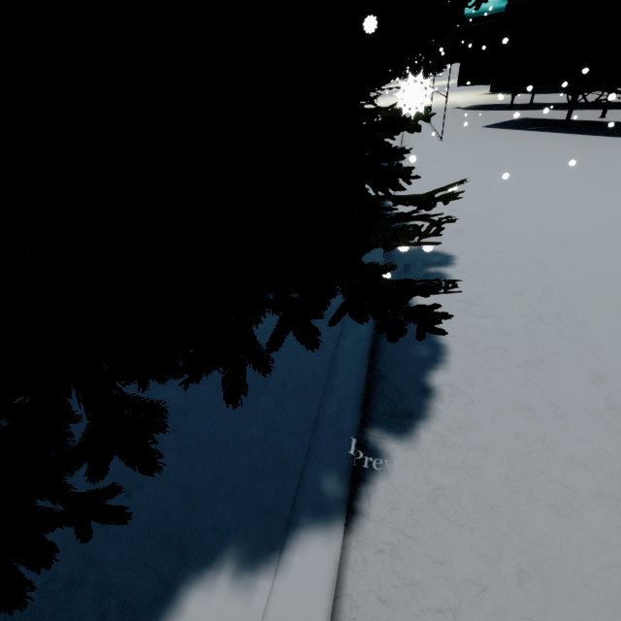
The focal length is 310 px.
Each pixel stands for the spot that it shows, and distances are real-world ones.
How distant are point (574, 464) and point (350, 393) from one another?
69.6 inches

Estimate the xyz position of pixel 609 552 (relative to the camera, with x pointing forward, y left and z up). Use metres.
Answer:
(1.93, -1.86, -1.51)

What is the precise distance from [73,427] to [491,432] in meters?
3.82

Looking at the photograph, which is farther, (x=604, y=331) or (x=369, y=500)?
(x=604, y=331)

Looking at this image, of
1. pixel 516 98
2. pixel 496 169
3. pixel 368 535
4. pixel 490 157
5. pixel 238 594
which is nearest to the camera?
pixel 238 594

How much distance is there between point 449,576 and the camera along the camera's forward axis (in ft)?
6.35

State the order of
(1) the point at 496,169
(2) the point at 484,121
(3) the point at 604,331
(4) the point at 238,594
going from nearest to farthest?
(4) the point at 238,594 → (3) the point at 604,331 → (1) the point at 496,169 → (2) the point at 484,121

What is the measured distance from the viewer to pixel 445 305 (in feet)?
13.3

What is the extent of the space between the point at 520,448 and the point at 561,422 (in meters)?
0.49

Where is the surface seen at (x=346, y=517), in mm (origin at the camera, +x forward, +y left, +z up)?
(2246, -263, -1499)

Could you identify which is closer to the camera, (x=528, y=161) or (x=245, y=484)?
(x=245, y=484)

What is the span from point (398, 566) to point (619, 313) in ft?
13.0

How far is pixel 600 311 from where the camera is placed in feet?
12.5

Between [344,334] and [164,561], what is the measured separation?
245 cm

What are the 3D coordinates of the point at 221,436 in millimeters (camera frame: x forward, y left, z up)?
(2717, 777, -1099)

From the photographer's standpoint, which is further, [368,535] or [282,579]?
[368,535]

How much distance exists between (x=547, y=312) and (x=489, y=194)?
4.51m

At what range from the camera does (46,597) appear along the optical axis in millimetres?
1943

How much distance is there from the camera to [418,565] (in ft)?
6.55

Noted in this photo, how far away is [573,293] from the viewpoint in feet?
13.6

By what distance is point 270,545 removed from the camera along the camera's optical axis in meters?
2.03

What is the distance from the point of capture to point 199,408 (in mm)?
2990

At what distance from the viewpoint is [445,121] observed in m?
16.0
